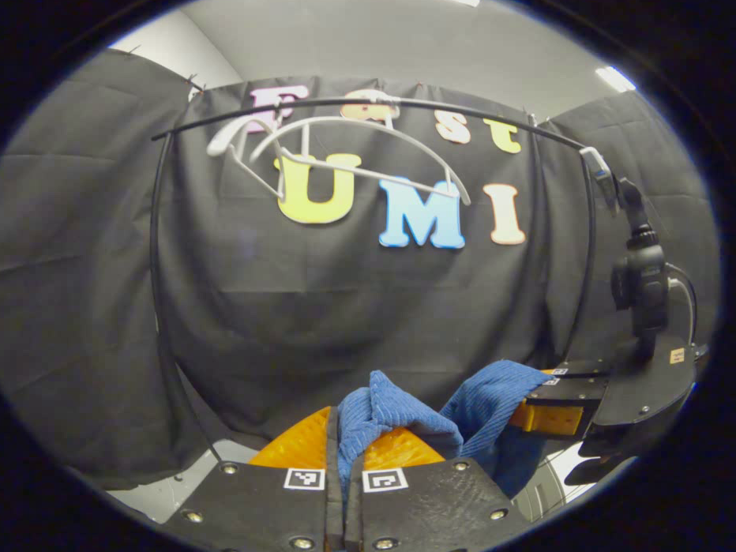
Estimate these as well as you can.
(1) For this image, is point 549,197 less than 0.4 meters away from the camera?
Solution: no
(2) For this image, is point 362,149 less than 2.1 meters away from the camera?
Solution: yes
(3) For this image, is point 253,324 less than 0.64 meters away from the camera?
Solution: no
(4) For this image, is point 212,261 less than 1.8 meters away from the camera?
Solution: yes
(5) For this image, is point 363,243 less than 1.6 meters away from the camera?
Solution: yes
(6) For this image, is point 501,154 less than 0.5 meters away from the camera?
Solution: no
